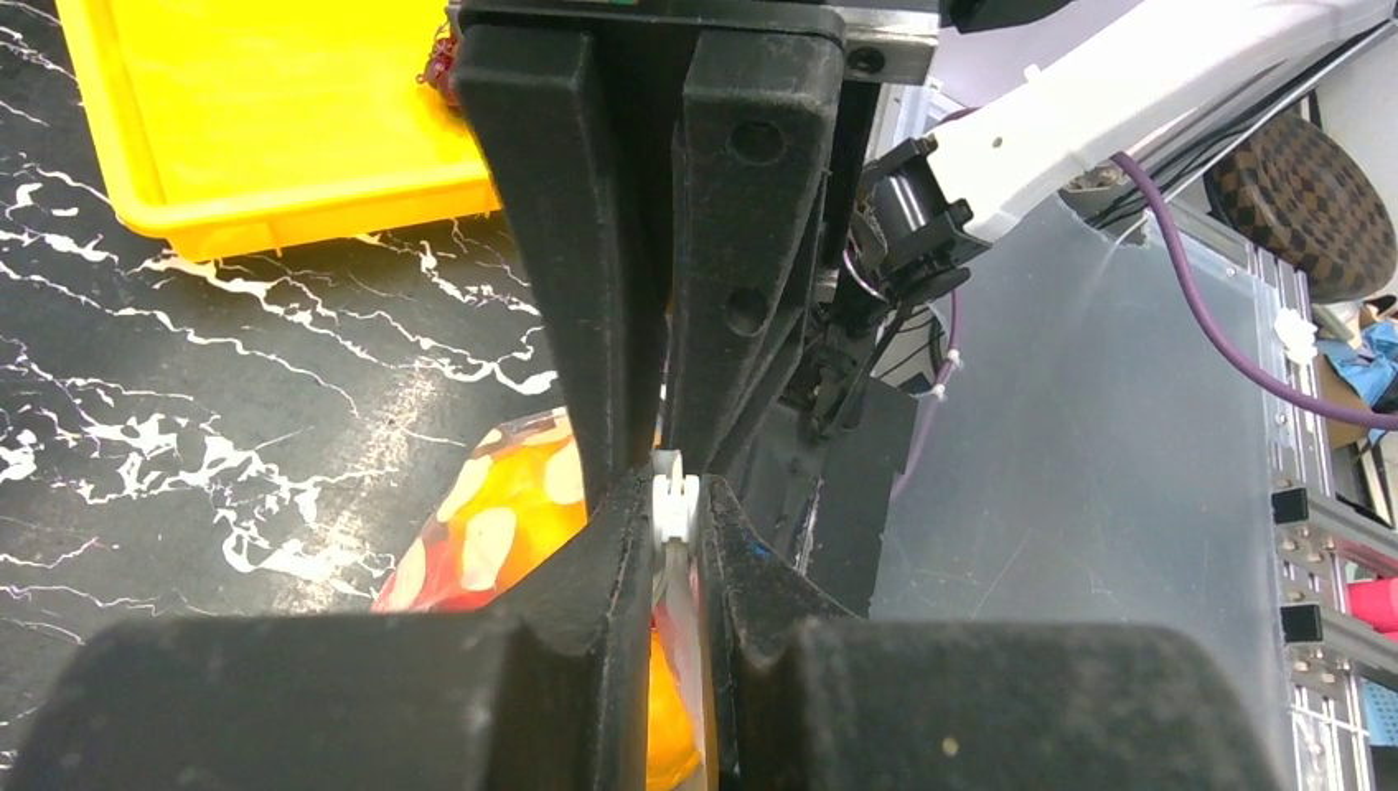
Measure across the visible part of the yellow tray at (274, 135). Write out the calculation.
Actual span: about 19.5 cm
Edges: (94, 137), (414, 81)
Span in pixels = sqrt((414 - 94)^2 + (137 - 81)^2) = 325 px
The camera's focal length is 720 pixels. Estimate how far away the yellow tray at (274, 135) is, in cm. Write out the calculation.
Depth = focal length * actual span / span in pixels = 720 * 19.5 / 325 = 43.2 cm
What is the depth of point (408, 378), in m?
0.42
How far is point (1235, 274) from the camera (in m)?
0.76
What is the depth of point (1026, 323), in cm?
61.7
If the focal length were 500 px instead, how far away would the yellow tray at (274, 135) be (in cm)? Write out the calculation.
Depth = focal length * actual span / span in pixels = 500 * 19.5 / 325 = 30.0 cm
